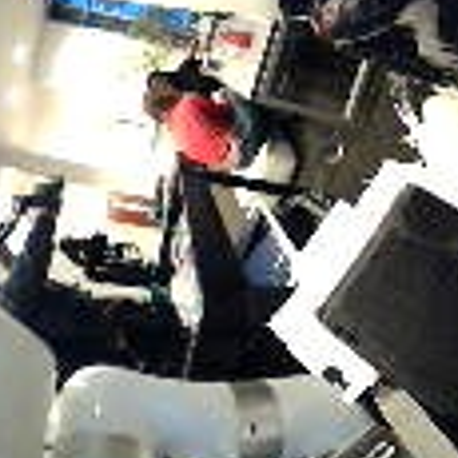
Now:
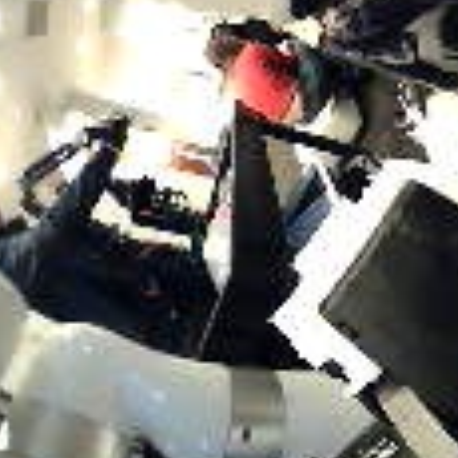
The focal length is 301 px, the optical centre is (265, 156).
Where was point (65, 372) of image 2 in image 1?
[97, 405]
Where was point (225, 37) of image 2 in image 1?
[160, 85]
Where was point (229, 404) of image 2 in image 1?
[235, 411]
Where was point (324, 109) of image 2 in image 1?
[260, 153]
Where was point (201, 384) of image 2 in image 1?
[207, 399]
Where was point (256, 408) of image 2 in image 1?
[260, 411]
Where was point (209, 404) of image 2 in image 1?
[217, 414]
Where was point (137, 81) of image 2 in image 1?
[69, 134]
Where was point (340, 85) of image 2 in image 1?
[275, 128]
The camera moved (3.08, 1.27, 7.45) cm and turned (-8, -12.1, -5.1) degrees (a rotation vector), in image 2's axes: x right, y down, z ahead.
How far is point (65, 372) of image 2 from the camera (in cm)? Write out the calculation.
Same point in image 1: (97, 405)
Lens distortion: too large to triangulate
Estimated depth ≈ 16.1 cm
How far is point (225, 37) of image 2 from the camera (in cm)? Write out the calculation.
Same point in image 1: (160, 85)
Lens distortion: too large to triangulate
Estimated depth ≈ 183.1 cm
